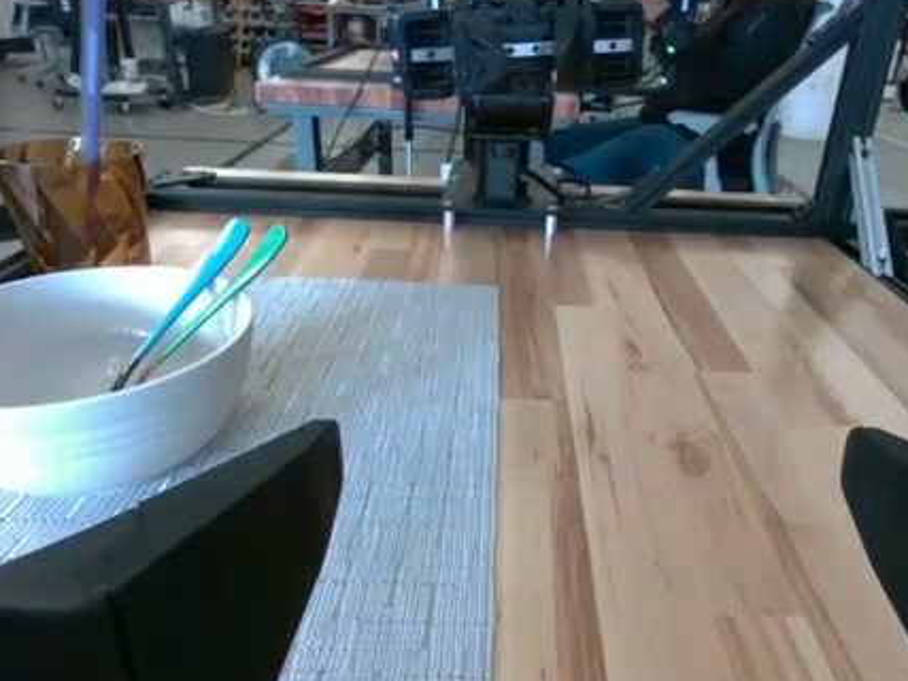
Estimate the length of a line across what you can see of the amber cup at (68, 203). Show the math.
Actual size ≈ 8.9 cm
Opposite edges: (9, 209), (142, 197)
Apparent size = √((142 − 9)² + (209 − 197)²) = 134 px
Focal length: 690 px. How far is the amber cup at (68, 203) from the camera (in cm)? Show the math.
Distance from the camera = focal length × actual size ÷ apparent size = 690 × 8.9 ÷ 134 = 45.8 cm
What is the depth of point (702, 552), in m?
0.322
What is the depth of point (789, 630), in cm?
28.5
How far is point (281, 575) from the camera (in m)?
0.086
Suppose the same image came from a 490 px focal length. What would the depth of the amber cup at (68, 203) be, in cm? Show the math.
Distance from the camera = focal length × actual size ÷ apparent size = 490 × 8.9 ÷ 134 = 32.5 cm
